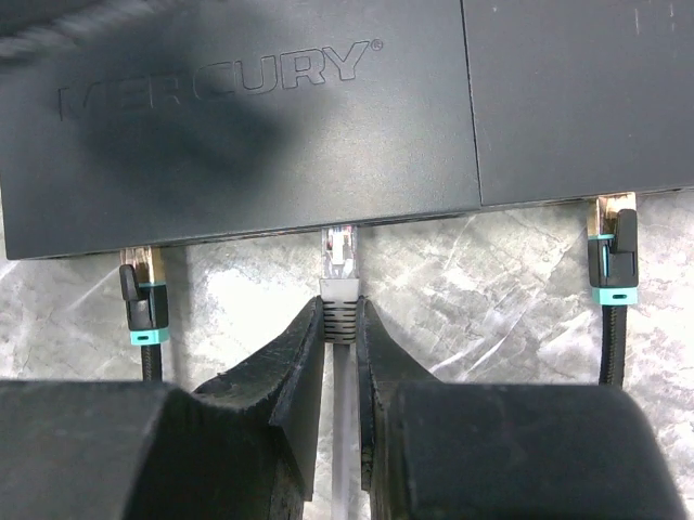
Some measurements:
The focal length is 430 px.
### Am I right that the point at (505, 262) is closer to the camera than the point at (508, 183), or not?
No.

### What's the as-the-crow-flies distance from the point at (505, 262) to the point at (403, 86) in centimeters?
I'd say 7 cm.

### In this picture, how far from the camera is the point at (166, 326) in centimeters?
Looks like 16 cm.

